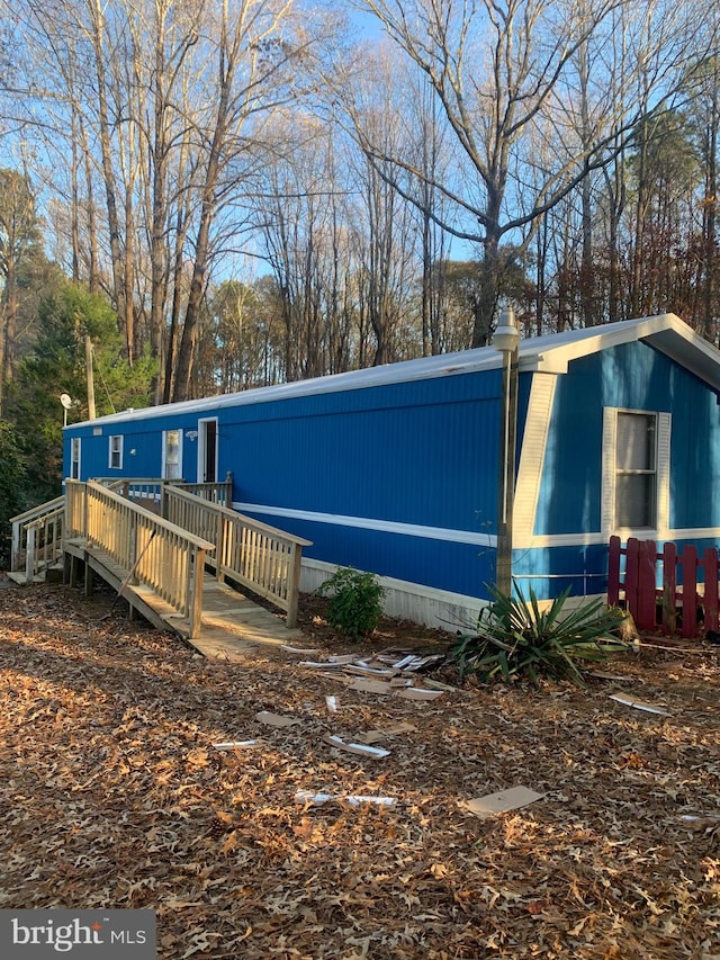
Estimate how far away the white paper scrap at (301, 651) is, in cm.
673.6
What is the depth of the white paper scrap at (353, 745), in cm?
430.5
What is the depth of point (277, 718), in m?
4.809
